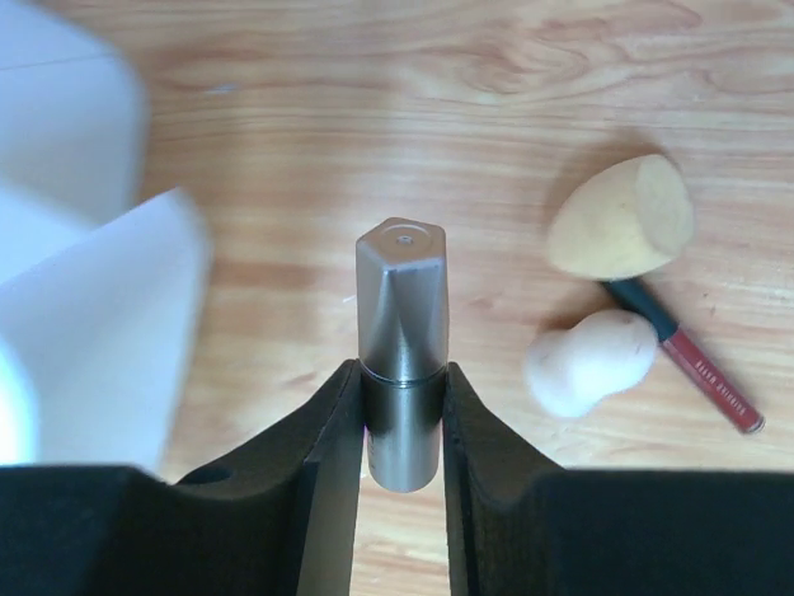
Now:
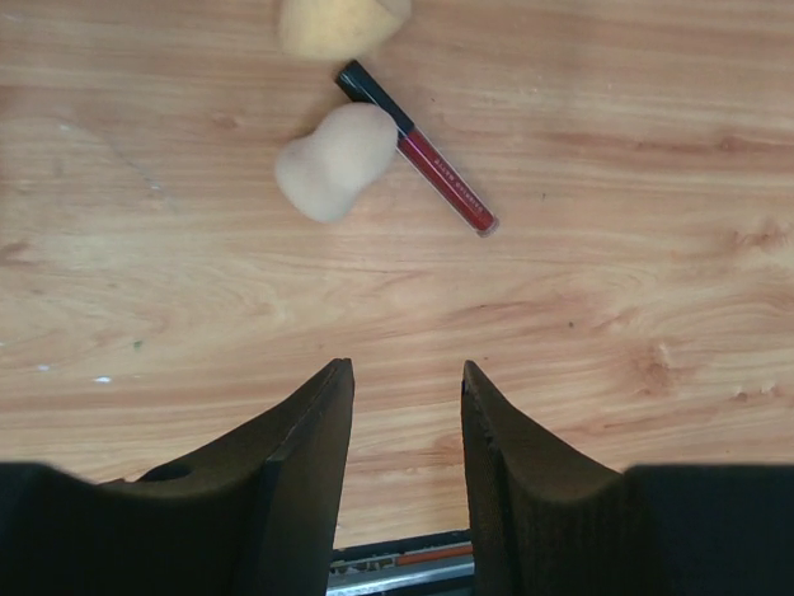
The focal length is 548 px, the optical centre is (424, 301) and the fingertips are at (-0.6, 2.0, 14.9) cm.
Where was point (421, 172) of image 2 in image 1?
[680, 370]
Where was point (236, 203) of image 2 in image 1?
[483, 368]
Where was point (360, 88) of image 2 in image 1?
[623, 294]
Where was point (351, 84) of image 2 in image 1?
[614, 289]
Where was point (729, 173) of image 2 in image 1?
out of view
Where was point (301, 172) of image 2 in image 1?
[548, 380]
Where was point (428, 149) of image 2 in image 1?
[691, 350]
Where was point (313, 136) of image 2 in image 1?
[566, 344]
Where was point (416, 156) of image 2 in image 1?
[676, 358]
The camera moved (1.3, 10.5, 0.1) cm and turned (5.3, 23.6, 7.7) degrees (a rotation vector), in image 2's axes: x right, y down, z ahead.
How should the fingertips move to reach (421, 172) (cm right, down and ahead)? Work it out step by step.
Match in image 1: (680, 370)
Lens distortion: small
With the camera's turn undone = (680, 370) rotated by (-5.3, -23.6, -7.7) degrees = (449, 396)
Shift in y = 396 - 172 = 224 px
Pixels from centre = 396 - 301 = 95 px
Depth = (focal length · move down - pixels from centre · move ahead) / shift = (548 · 10.5 - 95 · 0.1) / 224 = (5754 - 9.5) / 224 = 5744.5 / 224 = 25.6 cm
Right of the camera = (x - centre x) · depth / focal length = (421 - 424) · 25.6 / 548 = -0.1 cm
Down from the camera = (y - centre y) · depth / focal length = (172 - 301) · 25.6 / 548 = -6.0 cm
From the fingertips = (right, down, depth) - fingertips = (-0.1, -6.0, 25.6) - (-0.6, 2.0, 14.9) = (0.5, -8.0, 10.7) cm
Would closing now pinch that exact spot? no
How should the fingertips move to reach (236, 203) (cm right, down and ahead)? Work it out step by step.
Match in image 1: (483, 368)
Lens distortion: small
With the camera's turn undone = (483, 368) rotated by (-5.3, -23.6, -7.7) degrees = (264, 431)
Shift in y = 431 - 203 = 228 px
Pixels from centre = 431 - 301 = 130 px
Depth = (focal length · move down - pixels from centre · move ahead) / shift = (548 · 10.5 - 130 · 0.1) / 228 = (5754 - 13) / 228 = 5741 / 228 = 25.2 cm
Right of the camera = (x - centre x) · depth / focal length = (236 - 424) · 25.2 / 548 = -8.6 cm
Down from the camera = (y - centre y) · depth / focal length = (203 - 301) · 25.2 / 548 = -4.5 cm
From the fingertips = (right, down, depth) - fingertips = (-8.6, -4.5, 25.2) - (-0.6, 2.0, 14.9) = (-8.0, -6.5, 10.3) cm
Would closing now pinch that exact spot? no
